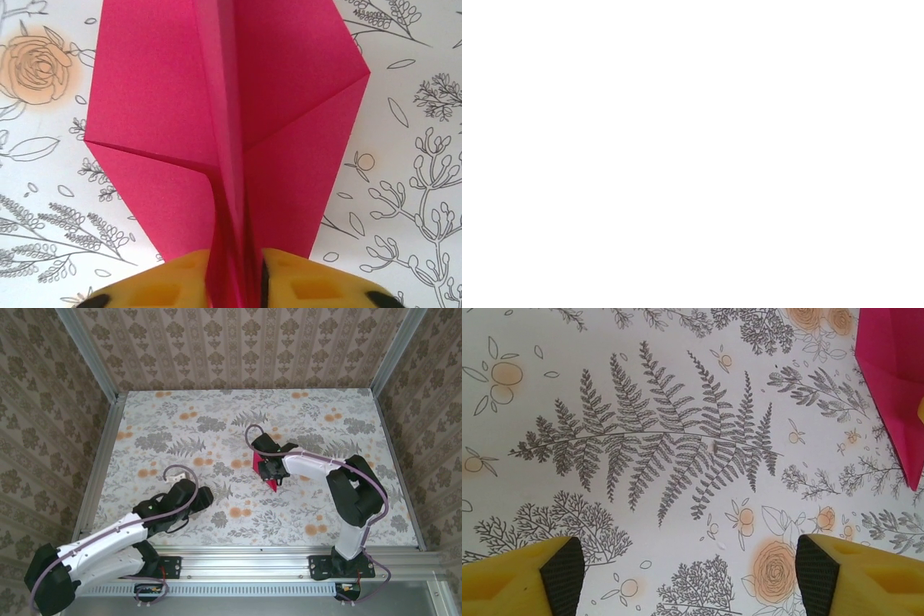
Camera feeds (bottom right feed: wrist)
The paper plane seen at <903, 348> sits 296 mm from the gripper's fingertips.
